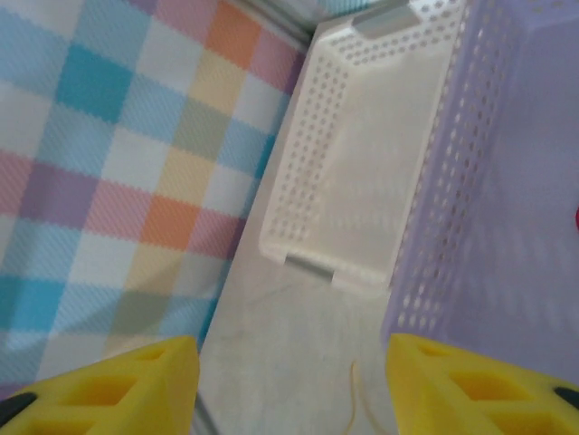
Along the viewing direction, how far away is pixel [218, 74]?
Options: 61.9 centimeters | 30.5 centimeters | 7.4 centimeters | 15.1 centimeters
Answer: 61.9 centimeters
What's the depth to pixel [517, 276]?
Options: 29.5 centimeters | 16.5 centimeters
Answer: 29.5 centimeters
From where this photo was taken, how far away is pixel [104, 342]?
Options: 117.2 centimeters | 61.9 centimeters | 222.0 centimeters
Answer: 61.9 centimeters
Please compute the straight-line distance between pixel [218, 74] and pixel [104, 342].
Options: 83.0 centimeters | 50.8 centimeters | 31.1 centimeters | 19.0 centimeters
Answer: 50.8 centimeters
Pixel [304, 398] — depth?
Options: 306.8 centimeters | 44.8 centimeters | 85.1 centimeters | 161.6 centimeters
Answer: 44.8 centimeters
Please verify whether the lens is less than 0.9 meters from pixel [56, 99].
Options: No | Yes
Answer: Yes
